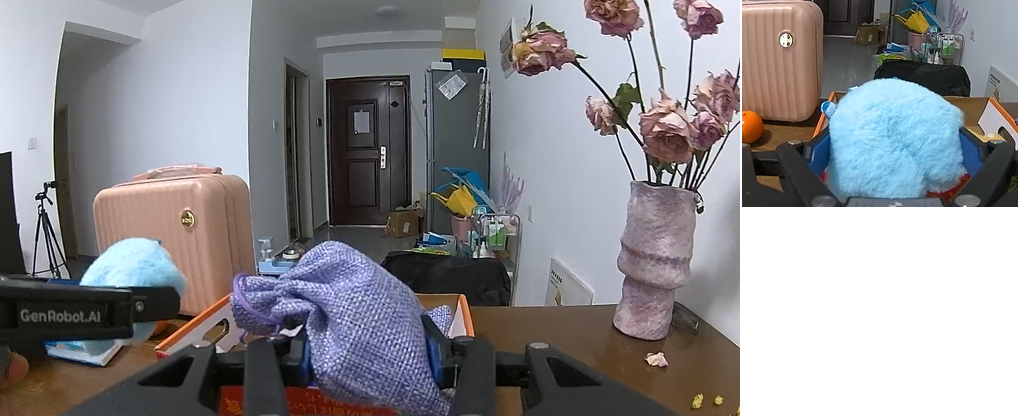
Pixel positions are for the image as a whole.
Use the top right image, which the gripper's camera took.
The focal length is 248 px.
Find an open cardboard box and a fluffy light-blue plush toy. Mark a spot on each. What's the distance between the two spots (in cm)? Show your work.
Open cardboard box: pixel (994, 116), depth ≈ 46.0 cm
Fluffy light-blue plush toy: pixel (895, 136), depth ≈ 12.4 cm
Gap across the image ≈ 20.4 cm
Depth gap = 46.0 - 12.4 = 33.6 cm
Straight-line distance = √(gap across the image² + depth gap²) = √(20.4² + 33.6²) = 39.3 cm
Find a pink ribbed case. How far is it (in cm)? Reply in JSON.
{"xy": [753, 60], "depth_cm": 39.7}
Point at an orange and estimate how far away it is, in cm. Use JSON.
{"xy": [746, 126], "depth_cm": 36.3}
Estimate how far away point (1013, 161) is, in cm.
8.8
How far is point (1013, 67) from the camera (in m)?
1.282
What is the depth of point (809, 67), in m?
0.429
